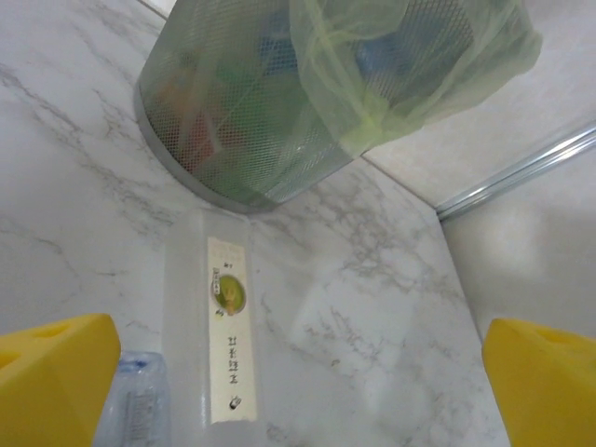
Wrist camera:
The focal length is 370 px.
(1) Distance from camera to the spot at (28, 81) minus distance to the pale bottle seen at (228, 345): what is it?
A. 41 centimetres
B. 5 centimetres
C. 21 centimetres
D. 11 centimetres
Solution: B. 5 centimetres
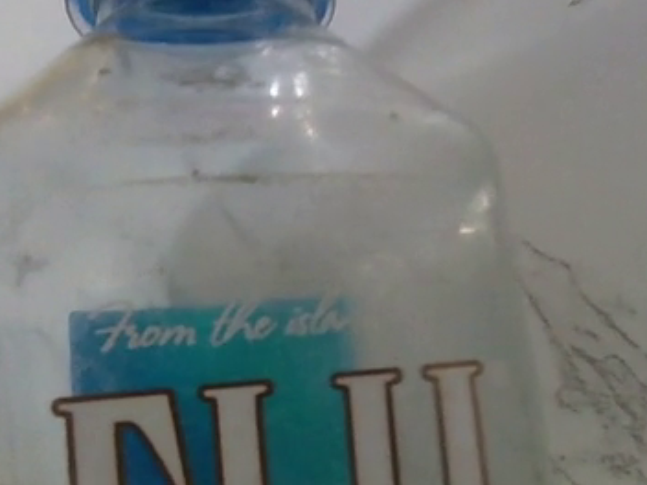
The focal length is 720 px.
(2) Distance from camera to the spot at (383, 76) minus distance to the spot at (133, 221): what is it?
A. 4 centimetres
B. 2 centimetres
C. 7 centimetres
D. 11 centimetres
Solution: C. 7 centimetres
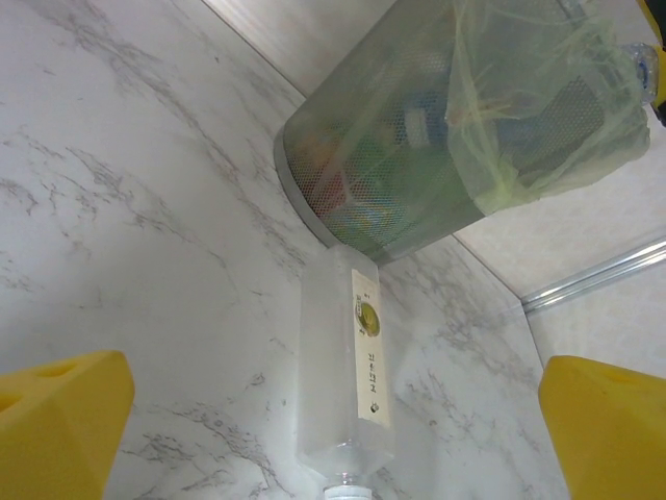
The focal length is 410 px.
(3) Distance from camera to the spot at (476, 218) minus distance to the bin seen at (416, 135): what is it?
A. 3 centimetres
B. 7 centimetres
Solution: B. 7 centimetres
